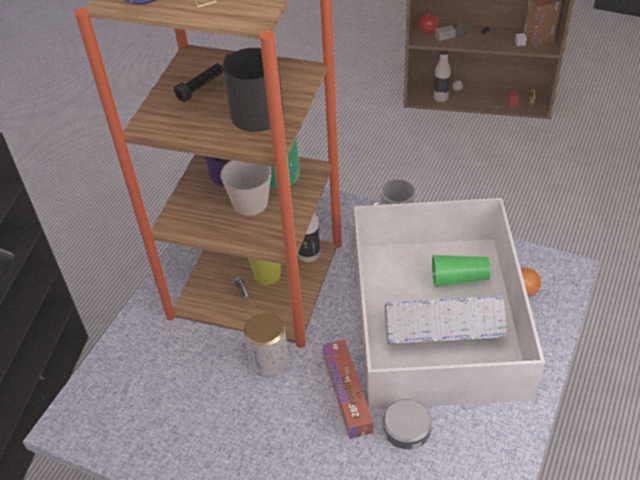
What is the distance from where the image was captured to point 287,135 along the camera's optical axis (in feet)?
4.303

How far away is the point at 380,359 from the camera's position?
1573 millimetres

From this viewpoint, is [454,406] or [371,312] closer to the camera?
[454,406]

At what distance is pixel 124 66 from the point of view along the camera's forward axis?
3672 millimetres

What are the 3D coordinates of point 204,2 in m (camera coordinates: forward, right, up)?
(1.160, -0.161, 0.331)

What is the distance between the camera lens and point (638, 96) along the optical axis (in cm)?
336.2

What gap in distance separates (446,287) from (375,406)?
12.48 inches

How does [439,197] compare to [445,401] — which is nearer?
[445,401]

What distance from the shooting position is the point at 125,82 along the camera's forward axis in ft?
11.782

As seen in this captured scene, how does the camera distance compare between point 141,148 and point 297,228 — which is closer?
point 297,228

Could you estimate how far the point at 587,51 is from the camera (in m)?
3.585

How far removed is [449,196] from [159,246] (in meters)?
1.055

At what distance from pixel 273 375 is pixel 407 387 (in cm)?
25.9

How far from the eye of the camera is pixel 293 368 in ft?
5.157

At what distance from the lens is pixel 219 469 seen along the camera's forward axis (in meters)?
1.438

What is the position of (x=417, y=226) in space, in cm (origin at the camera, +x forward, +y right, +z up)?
(173.0, 20.3, 2.8)

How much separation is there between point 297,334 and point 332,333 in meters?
0.085

